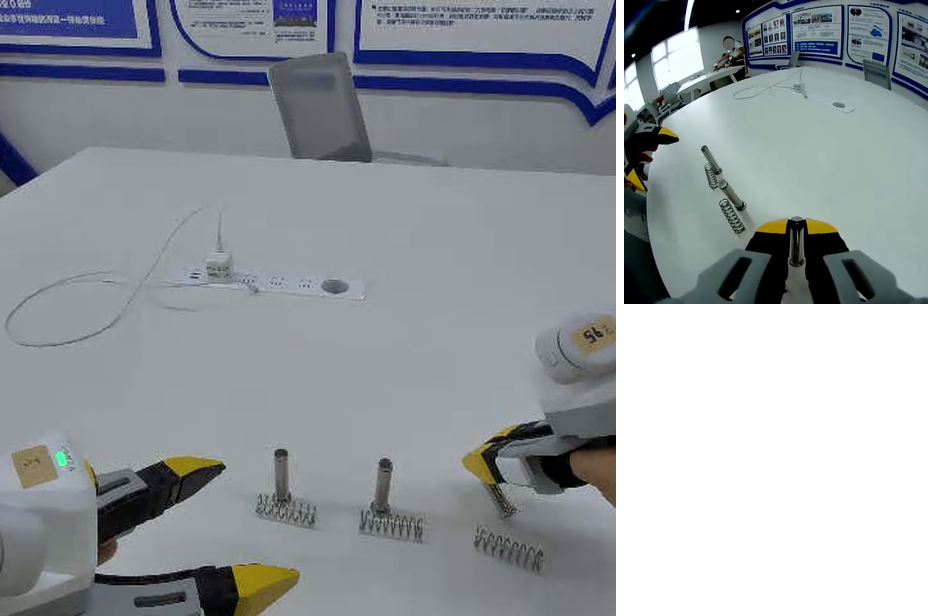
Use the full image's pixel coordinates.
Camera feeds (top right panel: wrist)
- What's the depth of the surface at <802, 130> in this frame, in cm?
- 28.2 centimeters
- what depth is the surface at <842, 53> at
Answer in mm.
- 1487 millimeters
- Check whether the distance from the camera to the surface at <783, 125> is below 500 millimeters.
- Yep
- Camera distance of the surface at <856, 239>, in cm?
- 11.3 centimeters
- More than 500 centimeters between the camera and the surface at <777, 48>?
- Nope
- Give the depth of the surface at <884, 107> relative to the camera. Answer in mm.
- 347 millimeters
